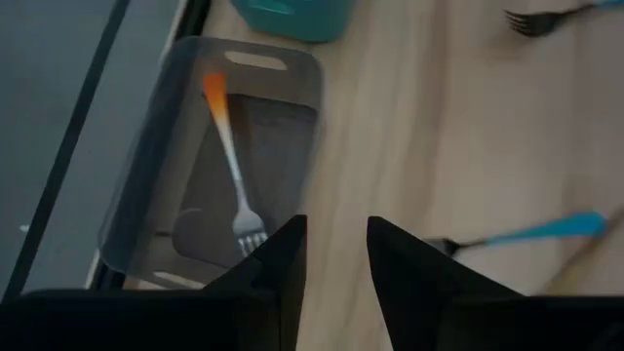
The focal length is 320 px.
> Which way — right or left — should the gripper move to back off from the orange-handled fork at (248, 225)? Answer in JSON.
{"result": "right"}
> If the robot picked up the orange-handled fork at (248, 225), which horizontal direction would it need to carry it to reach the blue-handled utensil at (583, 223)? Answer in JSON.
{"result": "right"}
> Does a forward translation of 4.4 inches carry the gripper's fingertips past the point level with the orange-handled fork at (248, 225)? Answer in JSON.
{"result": false}
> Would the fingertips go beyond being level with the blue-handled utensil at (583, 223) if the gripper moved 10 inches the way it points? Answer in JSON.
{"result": true}
